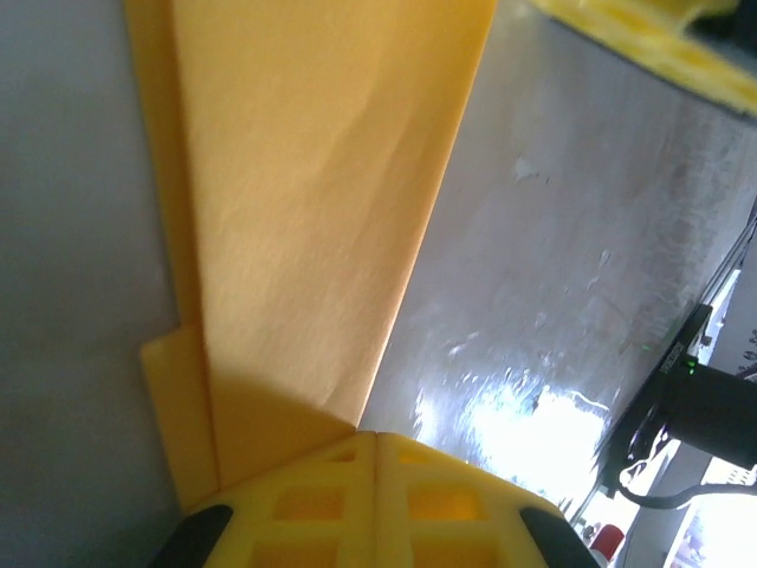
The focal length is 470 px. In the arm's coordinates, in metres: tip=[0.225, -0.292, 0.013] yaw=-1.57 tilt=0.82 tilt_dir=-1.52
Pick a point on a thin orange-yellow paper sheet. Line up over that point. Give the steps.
Thin orange-yellow paper sheet: at (322, 105)
Spot straight below the gripper: (365, 451)
Error right in the picture ≈ -0.008 m
Error up in the picture ≈ 0.066 m
Picture right, in the arm's axes = (cos(yaw), sin(yaw)) = (cos(-1.57), sin(-1.57)) = (0.001, -1.000)
Picture up, in the arm's axes = (-sin(yaw), cos(yaw)) = (1.000, 0.001)
Move = error right × picture right + error up × picture up = -0.008 × (0.001, -1.000) + 0.066 × (1.000, 0.001) = (0.066, 0.008) m
Target = tip + move = (0.225, -0.292) + (0.066, 0.008) = (0.291, -0.284) m
Length of the move = √(0.066² + 0.008²) = 0.066 m
Already lined up (within 0.02 m)? 0.066 ≥ 0.02, so no
